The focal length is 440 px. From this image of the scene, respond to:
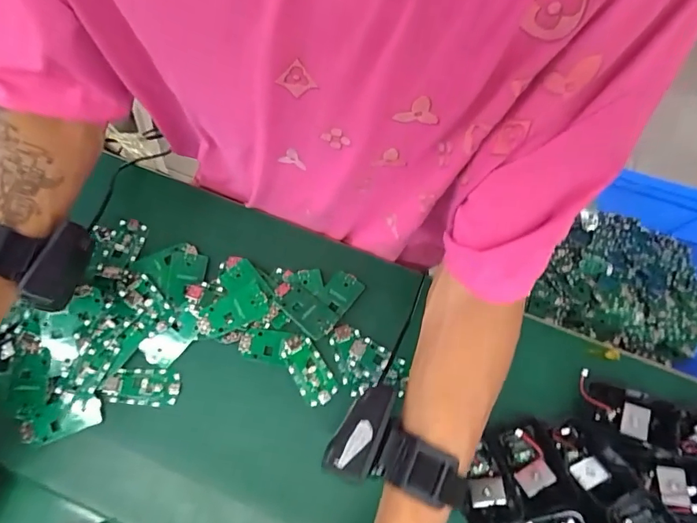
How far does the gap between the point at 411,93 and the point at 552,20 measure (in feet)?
0.248

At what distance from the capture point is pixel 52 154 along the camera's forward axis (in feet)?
1.174

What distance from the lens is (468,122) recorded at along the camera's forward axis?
10.20 inches

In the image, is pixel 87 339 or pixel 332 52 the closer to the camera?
pixel 332 52

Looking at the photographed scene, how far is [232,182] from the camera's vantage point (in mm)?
432

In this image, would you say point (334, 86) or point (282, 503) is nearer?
point (334, 86)

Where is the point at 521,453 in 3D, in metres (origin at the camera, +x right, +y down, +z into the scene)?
(0.147, 0.164, 0.375)

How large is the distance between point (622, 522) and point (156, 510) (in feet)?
1.207

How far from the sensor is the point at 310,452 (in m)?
0.398

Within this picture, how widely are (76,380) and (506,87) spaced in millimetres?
403

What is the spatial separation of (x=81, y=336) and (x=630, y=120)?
0.437m

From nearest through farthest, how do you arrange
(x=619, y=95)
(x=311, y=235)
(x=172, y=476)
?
(x=619, y=95)
(x=172, y=476)
(x=311, y=235)

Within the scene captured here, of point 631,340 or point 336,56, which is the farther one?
point 631,340

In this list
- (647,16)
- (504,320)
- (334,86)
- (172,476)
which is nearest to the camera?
(647,16)

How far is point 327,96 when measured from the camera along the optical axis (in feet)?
0.870

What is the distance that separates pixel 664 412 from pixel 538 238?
232 mm

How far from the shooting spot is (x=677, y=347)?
78.6cm

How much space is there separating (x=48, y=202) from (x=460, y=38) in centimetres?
33.8

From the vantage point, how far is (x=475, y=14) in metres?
0.201

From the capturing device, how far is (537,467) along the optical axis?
1.198ft

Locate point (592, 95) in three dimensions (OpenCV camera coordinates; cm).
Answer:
(12.0, -8.1, 21.6)

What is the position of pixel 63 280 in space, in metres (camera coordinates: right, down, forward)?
(-0.222, 0.015, 0.344)

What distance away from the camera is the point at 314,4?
8.45 inches
